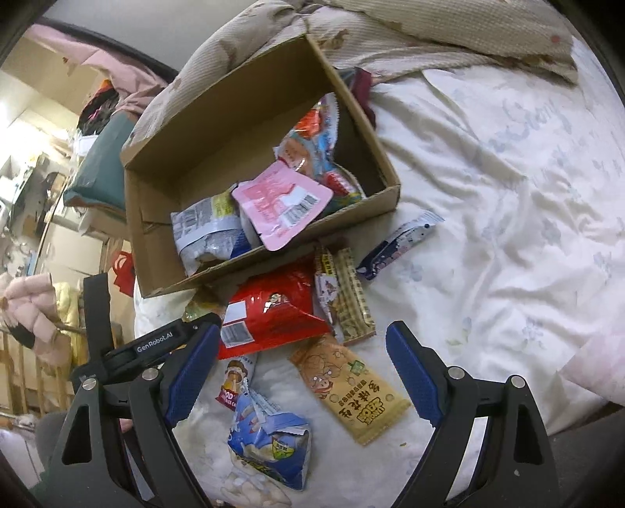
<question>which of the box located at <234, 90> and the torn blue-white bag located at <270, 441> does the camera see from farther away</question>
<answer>the box</answer>
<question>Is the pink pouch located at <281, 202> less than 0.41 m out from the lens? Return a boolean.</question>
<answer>true</answer>
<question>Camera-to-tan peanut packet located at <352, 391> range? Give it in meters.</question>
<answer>0.177 m</answer>
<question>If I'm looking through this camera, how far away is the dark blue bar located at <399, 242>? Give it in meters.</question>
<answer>0.194 m</answer>
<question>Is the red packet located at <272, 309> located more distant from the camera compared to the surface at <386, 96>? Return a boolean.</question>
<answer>false</answer>
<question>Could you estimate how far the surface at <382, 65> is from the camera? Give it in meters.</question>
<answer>0.268 m</answer>
